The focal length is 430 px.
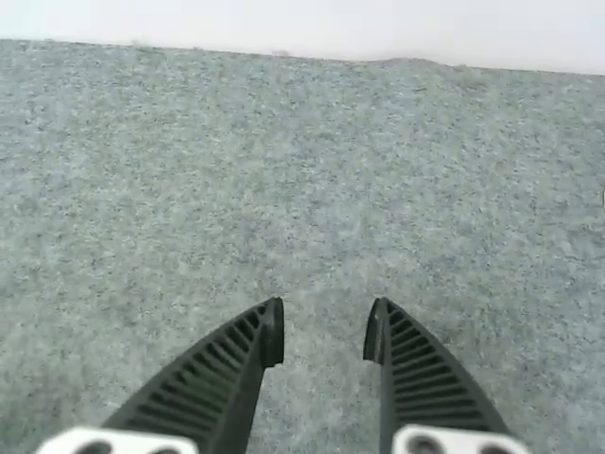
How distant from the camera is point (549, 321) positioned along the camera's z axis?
25.3 centimetres

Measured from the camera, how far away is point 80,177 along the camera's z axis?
29.7 cm

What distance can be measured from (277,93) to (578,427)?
0.31m

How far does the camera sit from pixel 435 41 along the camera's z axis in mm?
375

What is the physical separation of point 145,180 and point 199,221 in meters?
0.06

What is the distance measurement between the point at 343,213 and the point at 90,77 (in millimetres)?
245

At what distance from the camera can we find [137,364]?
0.737 ft

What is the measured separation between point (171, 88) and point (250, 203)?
138mm

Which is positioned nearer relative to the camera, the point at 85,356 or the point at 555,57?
the point at 85,356

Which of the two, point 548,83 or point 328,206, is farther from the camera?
point 548,83

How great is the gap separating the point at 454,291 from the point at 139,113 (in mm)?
268

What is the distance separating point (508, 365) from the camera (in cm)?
23.6

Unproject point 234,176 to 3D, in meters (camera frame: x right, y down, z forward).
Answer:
(-0.055, -0.037, 0.308)

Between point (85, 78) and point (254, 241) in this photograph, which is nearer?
point (254, 241)

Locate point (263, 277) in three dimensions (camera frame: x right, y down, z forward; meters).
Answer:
(-0.029, 0.031, 0.262)

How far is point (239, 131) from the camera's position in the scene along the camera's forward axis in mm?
334

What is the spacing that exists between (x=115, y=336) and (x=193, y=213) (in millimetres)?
90

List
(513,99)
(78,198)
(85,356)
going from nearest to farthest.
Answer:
(85,356), (78,198), (513,99)

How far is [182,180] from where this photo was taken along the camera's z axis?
300 mm

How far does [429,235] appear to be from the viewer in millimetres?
282

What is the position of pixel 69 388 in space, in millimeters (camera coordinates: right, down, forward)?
(-121, 81, 215)

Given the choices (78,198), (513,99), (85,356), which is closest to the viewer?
(85,356)

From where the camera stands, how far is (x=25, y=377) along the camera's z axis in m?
0.22
